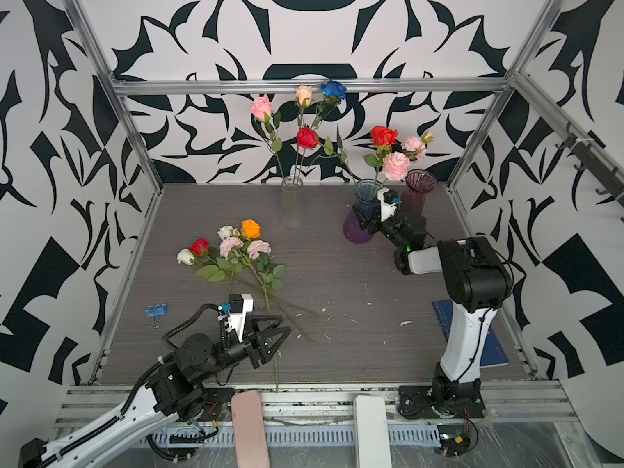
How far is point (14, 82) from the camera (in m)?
0.64
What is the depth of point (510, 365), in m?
0.82
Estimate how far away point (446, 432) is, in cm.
73.1
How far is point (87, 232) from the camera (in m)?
0.87
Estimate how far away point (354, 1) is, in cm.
80.2
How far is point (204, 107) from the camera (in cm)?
103.4
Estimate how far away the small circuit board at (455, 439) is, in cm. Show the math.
Endpoints: (440, 439), (470, 439)
Real size ≈ 6.7 cm
Size in pixels = 470 − 440 = 30 px
Focal length ≈ 310 px
Depth = focal length × real size ÷ size in pixels = 310 × 6.7 ÷ 30 = 69.2 cm
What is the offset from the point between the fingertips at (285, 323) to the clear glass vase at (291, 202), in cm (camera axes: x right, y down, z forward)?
1.4, -28.7, 34.0
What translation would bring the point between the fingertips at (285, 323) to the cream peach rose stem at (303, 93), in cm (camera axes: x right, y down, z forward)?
4.8, -58.6, 17.3
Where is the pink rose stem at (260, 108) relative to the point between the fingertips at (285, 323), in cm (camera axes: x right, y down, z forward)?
-6.5, -51.7, 9.5
